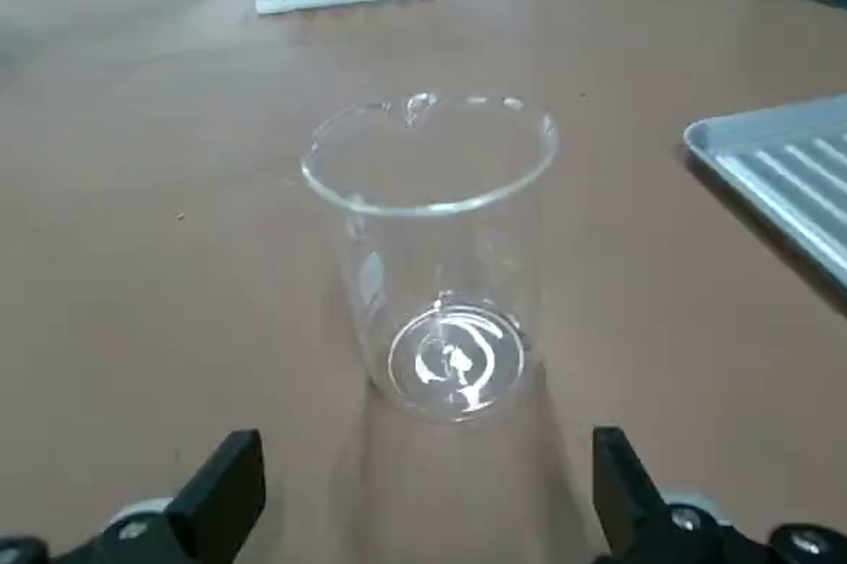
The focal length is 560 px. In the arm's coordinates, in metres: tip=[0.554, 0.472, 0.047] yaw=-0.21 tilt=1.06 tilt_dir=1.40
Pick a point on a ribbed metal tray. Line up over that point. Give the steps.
Ribbed metal tray: pixel (831, 168)
Spot straight below the gripper: (446, 507)
Error right in the image ≈ 0.216 m
Error up in the image ≈ 0.184 m
Image right, in the arm's axes = (cos(yaw), sin(yaw)) = (cos(-0.21), sin(-0.21)) = (0.978, -0.208)
Image up, in the arm's axes = (-sin(yaw), cos(yaw)) = (0.208, 0.978)
Move = error right × image right + error up × image up = 0.216 × (0.978, -0.208) + 0.184 × (0.208, 0.978) = (0.250, 0.135) m
New position = tip + move = (0.554, 0.472) + (0.250, 0.135) = (0.804, 0.607) m
Length of the move = √(0.250² + 0.135²) = 0.284 m
Already lined up (within 0.02 m)? 0.284 ≥ 0.02, so no
